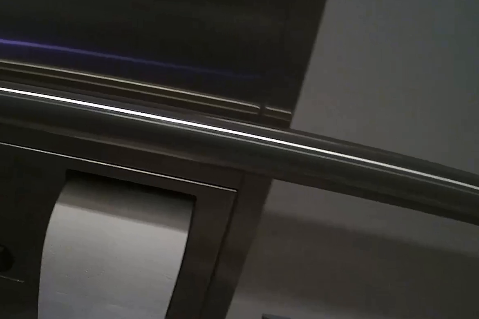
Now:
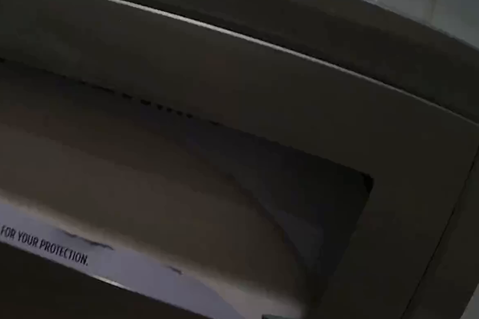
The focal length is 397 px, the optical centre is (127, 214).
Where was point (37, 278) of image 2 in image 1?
out of view
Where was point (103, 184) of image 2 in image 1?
out of view
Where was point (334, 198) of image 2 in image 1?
out of view
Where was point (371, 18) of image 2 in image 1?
out of view
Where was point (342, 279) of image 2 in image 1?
out of view
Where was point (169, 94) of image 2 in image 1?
out of view
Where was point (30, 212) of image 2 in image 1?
out of view
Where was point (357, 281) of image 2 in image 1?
out of view
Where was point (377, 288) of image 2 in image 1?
out of view
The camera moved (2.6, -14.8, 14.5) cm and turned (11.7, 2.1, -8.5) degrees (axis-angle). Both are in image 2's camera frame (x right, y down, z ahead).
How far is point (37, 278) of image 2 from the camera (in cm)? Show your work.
Match in image 1: out of view, so can't triangulate
Estimated depth ≈ 17.8 cm
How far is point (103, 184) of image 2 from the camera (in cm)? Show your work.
Match in image 1: out of view, so can't triangulate
Estimated depth ≈ 18.6 cm
